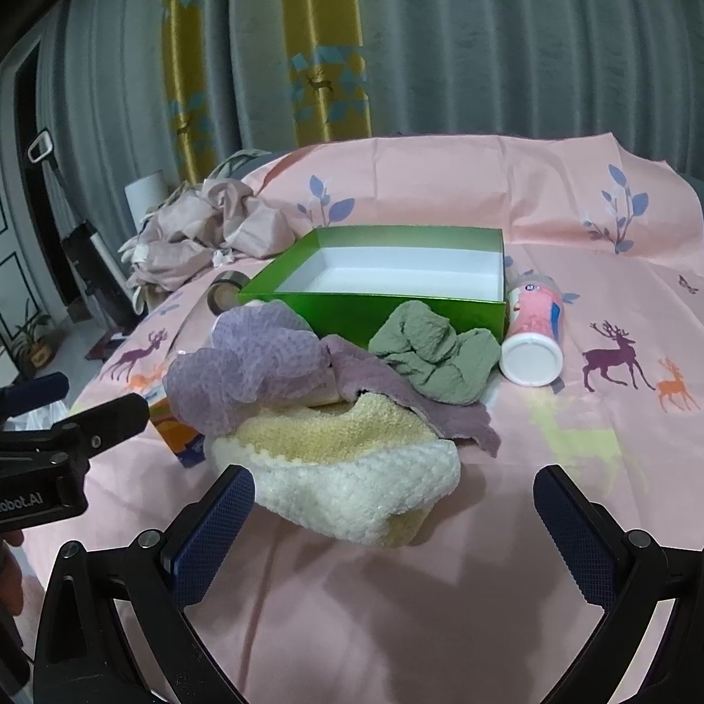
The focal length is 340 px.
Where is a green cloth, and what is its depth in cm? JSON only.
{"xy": [444, 365], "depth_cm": 26.5}
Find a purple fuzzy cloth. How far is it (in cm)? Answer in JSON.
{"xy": [264, 355], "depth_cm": 16.9}
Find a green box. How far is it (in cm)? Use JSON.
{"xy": [345, 279], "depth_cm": 46.9}
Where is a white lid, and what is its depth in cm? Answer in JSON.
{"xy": [532, 358], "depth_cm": 26.5}
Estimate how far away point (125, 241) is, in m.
1.076
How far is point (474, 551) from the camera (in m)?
0.180
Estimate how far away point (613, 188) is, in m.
0.464
